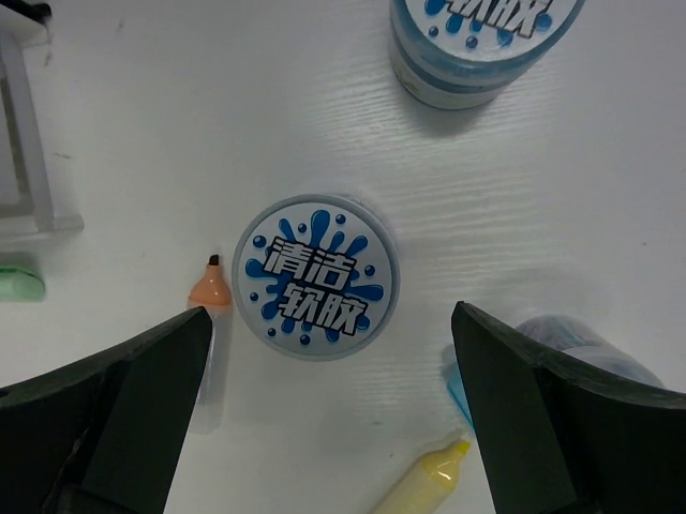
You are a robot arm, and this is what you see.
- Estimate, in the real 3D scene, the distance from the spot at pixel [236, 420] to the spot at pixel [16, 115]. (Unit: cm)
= 20.4
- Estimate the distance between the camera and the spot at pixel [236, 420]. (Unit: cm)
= 24.5
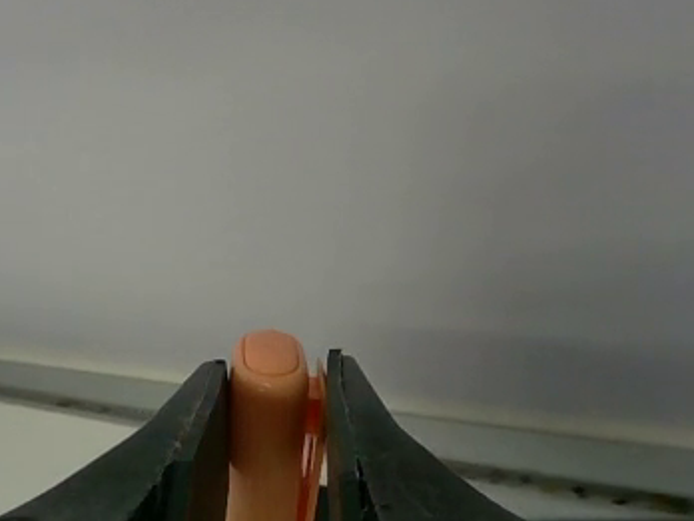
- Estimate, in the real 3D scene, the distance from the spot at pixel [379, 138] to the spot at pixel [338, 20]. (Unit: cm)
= 4.5
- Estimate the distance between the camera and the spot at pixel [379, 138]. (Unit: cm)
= 26.3
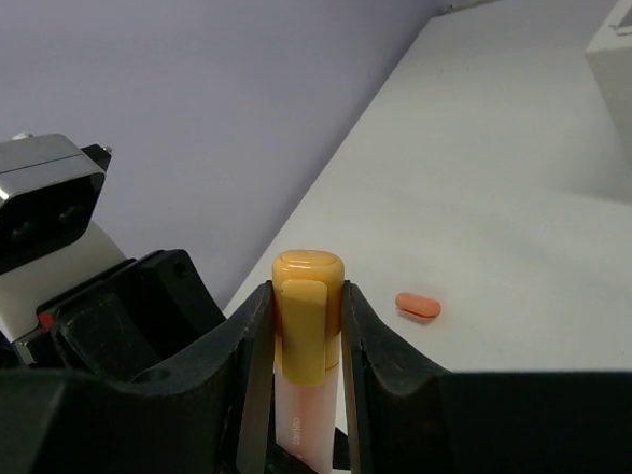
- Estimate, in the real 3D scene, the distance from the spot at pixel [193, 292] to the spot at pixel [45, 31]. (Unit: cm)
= 50.9
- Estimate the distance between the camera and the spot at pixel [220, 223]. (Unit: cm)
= 68.3
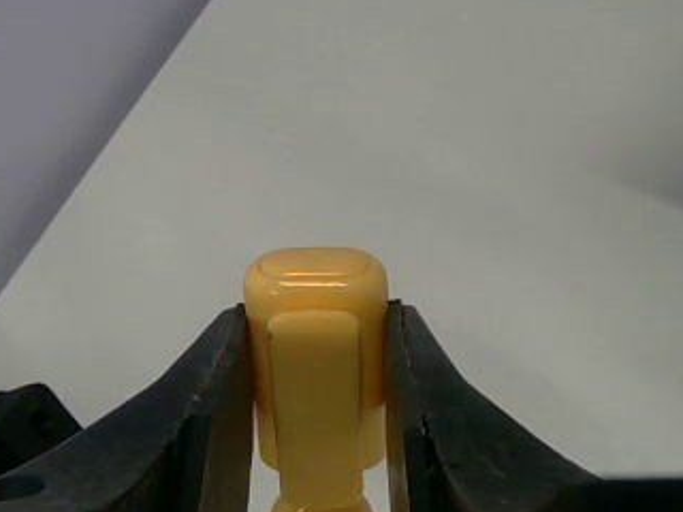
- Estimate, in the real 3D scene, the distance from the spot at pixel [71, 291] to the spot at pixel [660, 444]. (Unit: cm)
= 42.6
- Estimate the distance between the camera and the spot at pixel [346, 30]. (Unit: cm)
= 58.2
